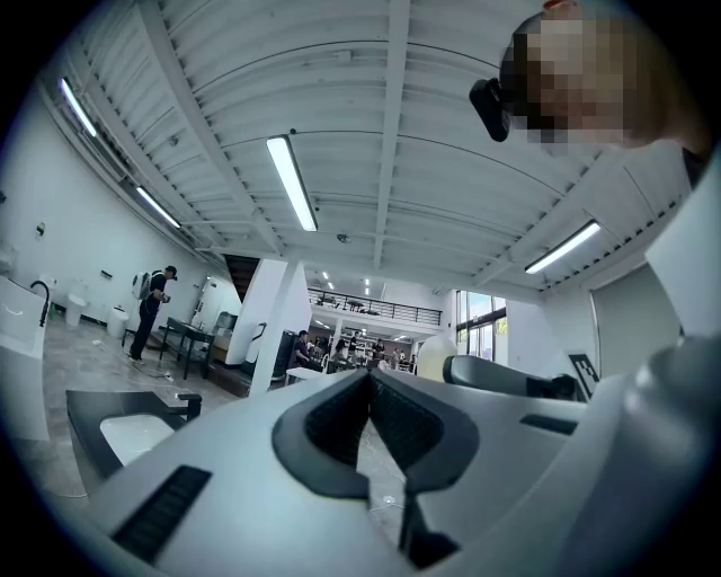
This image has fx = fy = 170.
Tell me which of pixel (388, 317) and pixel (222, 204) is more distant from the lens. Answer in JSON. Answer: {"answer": "pixel (388, 317)"}
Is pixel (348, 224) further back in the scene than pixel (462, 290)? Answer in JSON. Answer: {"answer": false}
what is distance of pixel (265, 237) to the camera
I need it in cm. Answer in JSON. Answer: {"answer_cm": 257}
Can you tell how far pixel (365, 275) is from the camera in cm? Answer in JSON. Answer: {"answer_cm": 306}
